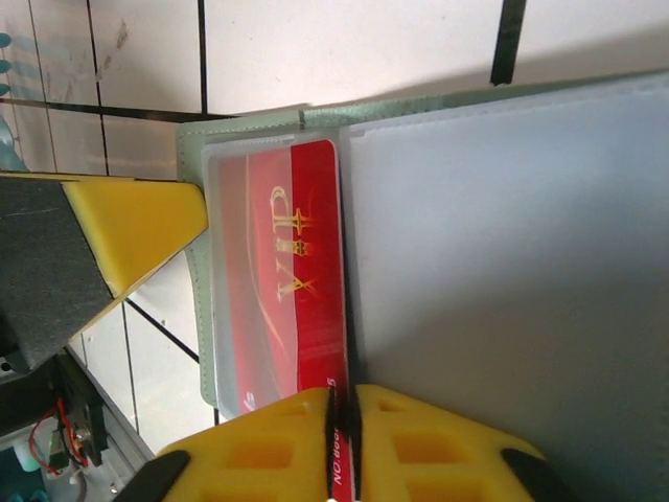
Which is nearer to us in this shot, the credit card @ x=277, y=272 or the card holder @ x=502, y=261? The card holder is closest.
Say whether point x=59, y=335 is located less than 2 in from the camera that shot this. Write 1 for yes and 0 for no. 0
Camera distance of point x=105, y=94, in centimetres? Maybe 19.5 cm.
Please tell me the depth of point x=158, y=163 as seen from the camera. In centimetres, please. 17.0 cm from the camera.
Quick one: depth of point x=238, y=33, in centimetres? The camera is 11.8 cm from point x=238, y=33.
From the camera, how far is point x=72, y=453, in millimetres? It's about 374 mm away.
